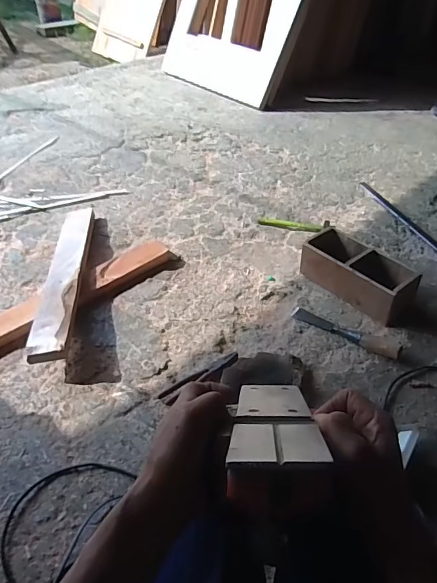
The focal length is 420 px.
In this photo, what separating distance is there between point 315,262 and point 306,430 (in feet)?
2.662

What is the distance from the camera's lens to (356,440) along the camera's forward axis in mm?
326

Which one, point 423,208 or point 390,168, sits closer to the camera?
point 423,208

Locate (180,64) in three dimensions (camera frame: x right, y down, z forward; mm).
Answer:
(-181, -1231, 2546)

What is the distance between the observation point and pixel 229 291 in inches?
45.63

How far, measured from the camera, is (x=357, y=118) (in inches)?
81.16

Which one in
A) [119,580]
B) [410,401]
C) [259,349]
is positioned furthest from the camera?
[259,349]

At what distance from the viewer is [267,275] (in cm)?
120.6

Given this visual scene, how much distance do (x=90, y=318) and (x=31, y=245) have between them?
1.332ft

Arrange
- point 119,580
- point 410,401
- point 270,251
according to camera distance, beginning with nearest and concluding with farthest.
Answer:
point 119,580, point 410,401, point 270,251

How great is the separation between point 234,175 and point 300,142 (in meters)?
0.417

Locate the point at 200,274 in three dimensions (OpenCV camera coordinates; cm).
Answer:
(-4.3, -4.0, 122.1)

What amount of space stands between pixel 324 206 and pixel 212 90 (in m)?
1.230

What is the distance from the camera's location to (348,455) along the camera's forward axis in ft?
1.051

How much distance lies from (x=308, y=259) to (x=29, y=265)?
785 mm

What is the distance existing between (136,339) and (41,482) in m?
0.372

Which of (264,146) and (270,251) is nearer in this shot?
(270,251)

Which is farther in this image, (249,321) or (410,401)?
(249,321)

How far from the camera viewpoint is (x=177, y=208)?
149.0 cm

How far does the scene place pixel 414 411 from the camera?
0.808 meters

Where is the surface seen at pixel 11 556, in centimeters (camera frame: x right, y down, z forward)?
(-32.1, 42.0, 66.1)

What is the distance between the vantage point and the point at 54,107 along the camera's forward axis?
222.8 cm

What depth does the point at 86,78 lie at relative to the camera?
8.398ft
